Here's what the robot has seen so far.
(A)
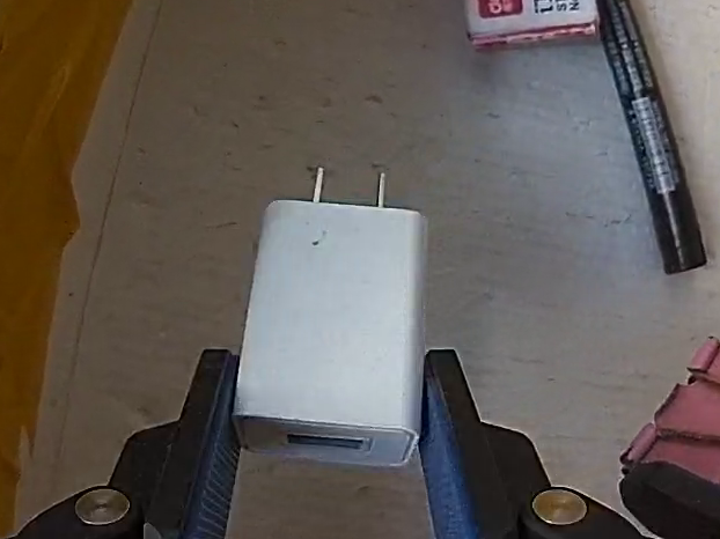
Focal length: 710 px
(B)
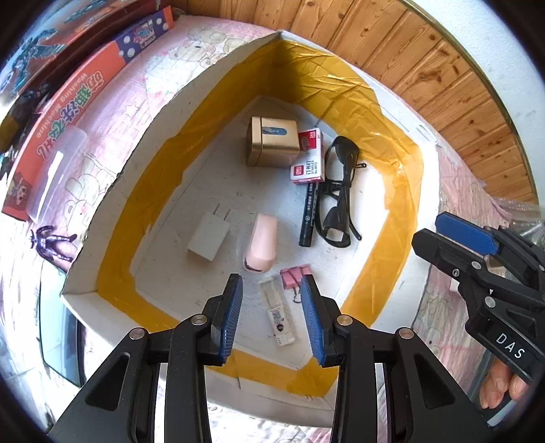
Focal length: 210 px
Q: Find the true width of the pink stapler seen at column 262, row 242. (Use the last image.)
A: approximately 2.5 cm
